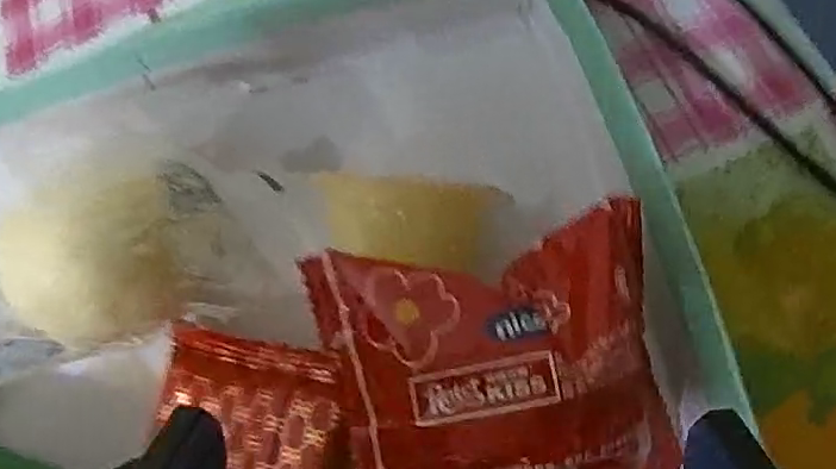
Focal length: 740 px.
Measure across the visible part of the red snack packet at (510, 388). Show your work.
True size ≈ 6.3 cm
Edge pixels: (351, 428), (646, 355)
Size in pixels = √((646 - 351)² + (428 - 355)²) = 304 px
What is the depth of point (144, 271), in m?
0.158
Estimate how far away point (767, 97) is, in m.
0.208
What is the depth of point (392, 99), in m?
0.213
